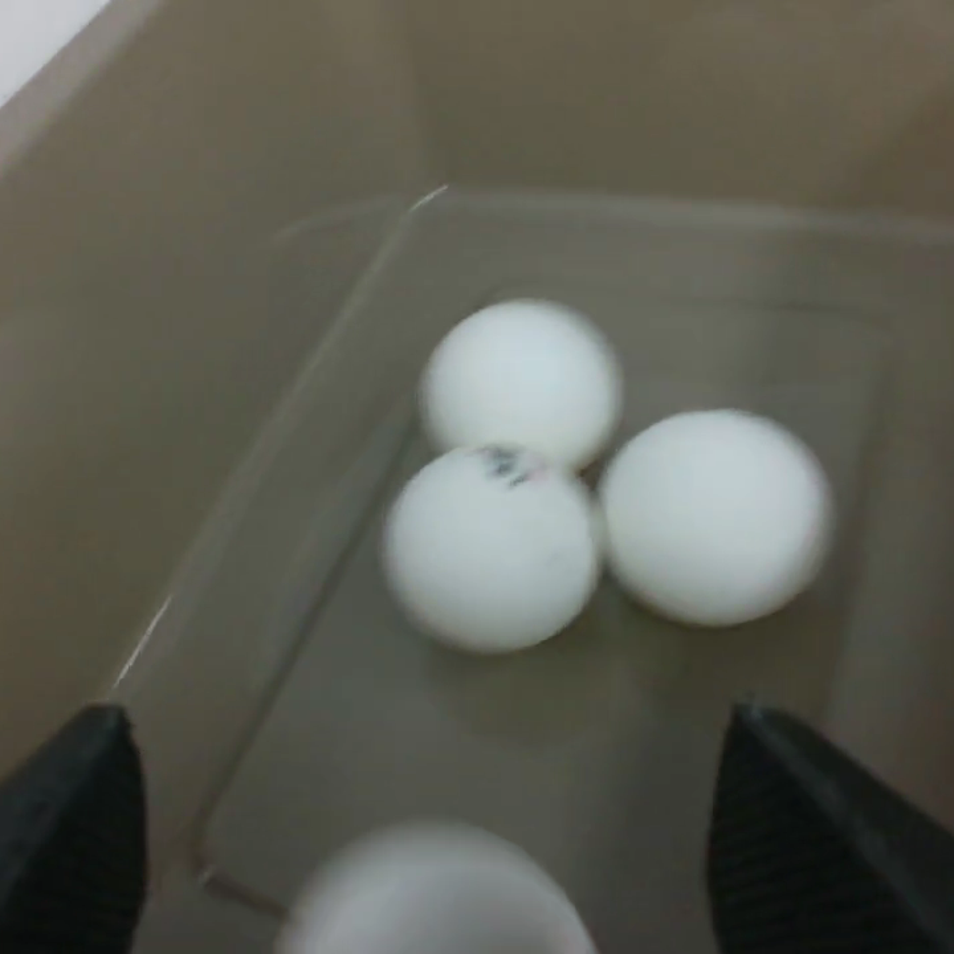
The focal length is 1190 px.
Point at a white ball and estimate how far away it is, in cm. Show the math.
Pixel: (716, 492)
Edges: (608, 531), (831, 505)
Apparent span = sqrt((831 - 608)^2 + (531 - 505)^2) = 225 px
Actual span: about 4.2 cm
Distance from the camera = focal length * actual span / apparent span = 1190 * 4.2 / 225 = 22.2 cm
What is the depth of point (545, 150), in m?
0.301
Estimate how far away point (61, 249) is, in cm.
23.8
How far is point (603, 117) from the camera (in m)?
0.287
